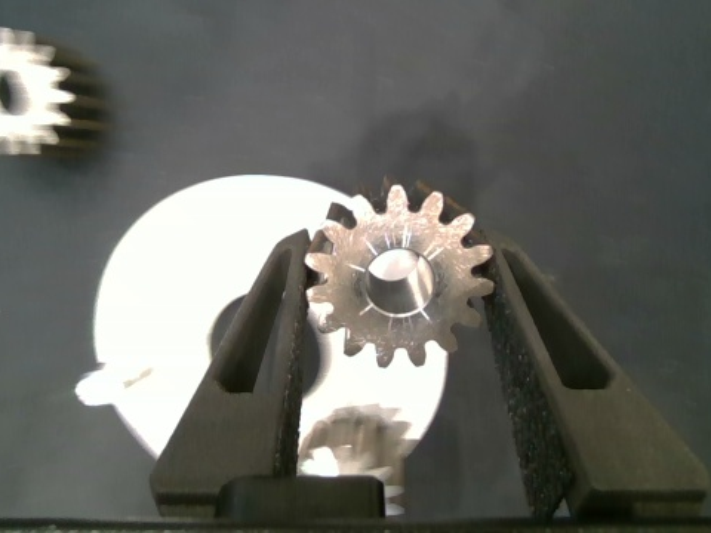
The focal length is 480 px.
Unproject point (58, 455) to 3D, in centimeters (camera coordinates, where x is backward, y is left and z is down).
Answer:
(-21.9, 13.8, 8.8)

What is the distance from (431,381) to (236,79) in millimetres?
136

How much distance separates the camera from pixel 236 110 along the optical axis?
179 mm

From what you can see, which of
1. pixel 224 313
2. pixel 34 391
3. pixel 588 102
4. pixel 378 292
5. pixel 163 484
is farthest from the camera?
pixel 34 391

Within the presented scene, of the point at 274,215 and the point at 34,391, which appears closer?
the point at 274,215

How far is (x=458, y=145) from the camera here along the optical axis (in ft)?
0.568

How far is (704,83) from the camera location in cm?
16.1

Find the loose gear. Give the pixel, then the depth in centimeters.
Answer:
(8, 89), 16.4 centimeters

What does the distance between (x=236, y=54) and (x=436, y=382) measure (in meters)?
0.144

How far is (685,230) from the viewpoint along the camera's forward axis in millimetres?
170

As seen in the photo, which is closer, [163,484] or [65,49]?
[163,484]

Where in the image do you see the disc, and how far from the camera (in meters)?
[187, 282], 0.187 meters

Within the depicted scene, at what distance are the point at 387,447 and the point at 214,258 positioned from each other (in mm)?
99

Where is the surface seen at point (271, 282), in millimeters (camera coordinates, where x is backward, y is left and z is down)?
(-101, 18, 3)

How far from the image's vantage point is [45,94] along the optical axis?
157mm

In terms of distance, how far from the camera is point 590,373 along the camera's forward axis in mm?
84

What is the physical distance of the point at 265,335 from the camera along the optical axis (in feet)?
0.303

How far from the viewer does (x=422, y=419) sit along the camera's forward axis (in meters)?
0.190

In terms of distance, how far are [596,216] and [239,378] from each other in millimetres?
144
